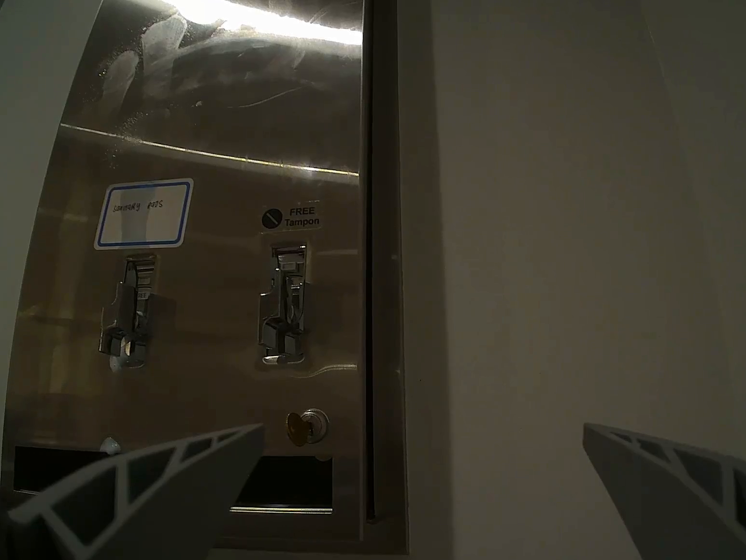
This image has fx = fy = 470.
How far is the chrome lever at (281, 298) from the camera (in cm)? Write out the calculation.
Real size ≈ 8.5 cm
Edge pixels: (281, 363), (282, 247)
Size in pixels = √((282 − 281)² + (363 − 247)²) = 116 px
Distance from the camera = focal length × real size / size in pixels = 470 × 8.5 / 116 = 34.4 cm
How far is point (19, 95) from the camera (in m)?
0.493
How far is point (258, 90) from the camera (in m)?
0.379
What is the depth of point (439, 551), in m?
0.326
